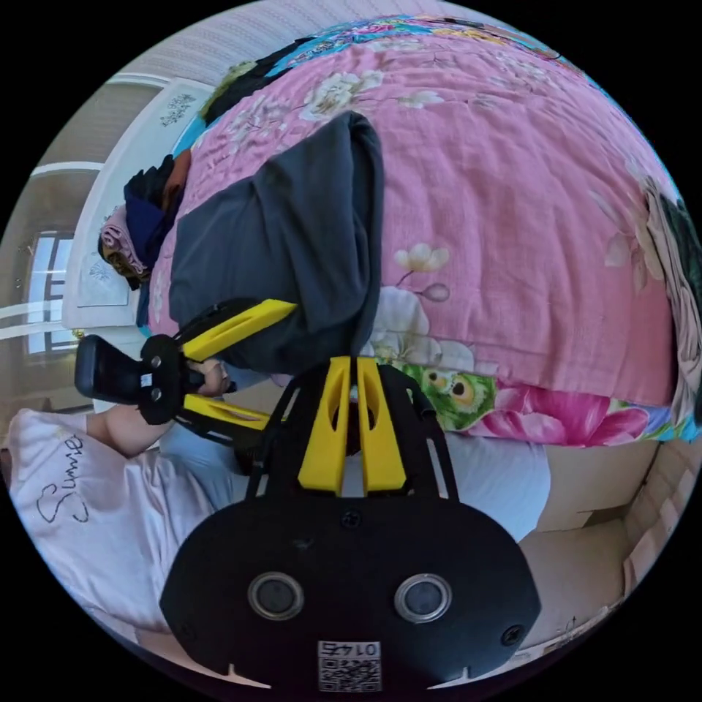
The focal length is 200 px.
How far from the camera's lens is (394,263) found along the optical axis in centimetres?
14.4

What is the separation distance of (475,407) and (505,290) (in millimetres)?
95

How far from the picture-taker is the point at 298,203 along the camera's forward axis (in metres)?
0.148

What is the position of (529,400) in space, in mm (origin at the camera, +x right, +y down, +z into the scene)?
(138, 32, 122)

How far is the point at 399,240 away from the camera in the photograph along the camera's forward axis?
14.0 cm

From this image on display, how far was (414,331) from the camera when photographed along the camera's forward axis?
15.1 centimetres

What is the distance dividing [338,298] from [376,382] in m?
0.081

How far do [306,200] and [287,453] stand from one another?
0.186 metres

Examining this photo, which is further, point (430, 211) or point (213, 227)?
point (213, 227)

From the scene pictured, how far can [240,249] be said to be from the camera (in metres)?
0.214

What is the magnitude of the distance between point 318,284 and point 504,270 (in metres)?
0.140

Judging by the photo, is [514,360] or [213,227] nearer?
[514,360]

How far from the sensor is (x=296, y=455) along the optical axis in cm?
6.6

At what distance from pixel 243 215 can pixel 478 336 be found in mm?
303

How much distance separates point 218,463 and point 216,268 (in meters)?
0.337

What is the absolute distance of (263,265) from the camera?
200 mm

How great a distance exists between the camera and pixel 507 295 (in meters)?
0.115

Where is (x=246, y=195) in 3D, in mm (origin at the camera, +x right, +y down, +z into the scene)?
(-144, -222, 205)

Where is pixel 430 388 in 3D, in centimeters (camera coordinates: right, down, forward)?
(6.7, 2.6, 16.8)

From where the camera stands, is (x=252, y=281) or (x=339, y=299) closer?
(x=339, y=299)

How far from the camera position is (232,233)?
0.724 ft
